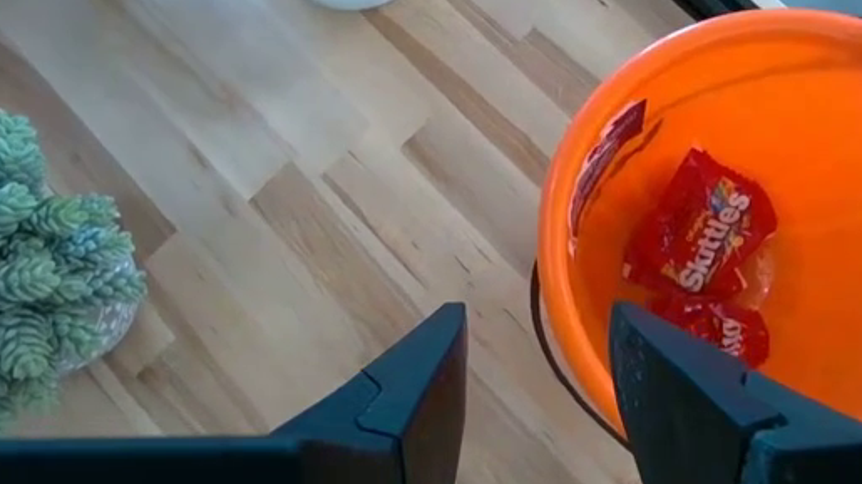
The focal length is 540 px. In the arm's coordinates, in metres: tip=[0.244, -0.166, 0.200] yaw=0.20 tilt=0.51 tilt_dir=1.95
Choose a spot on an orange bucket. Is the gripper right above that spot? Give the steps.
Orange bucket: at (785, 215)
Where the gripper would land: (548, 317)
Offset right in the picture ~ 0.126 m
Offset up in the picture ~ 0.053 m
Picture right, in the arm's axes = (cos(yaw), sin(yaw)) = (cos(0.20), sin(0.20)) = (0.980, 0.199)
Picture up, in the arm's axes = (-sin(yaw), cos(yaw)) = (-0.199, 0.980)
Move = offset right * picture right + offset up * picture up = 0.126 * (0.980, 0.199) + 0.053 * (-0.199, 0.980) = (0.113, 0.077) m
Goal = tip + move = (0.244, -0.166) + (0.113, 0.077) = (0.357, -0.089) m
Length of the move = sqrt(0.113**2 + 0.077**2) = 0.137 m
Lined up (within 0.02 m)? 0.137 >= 0.02, so no
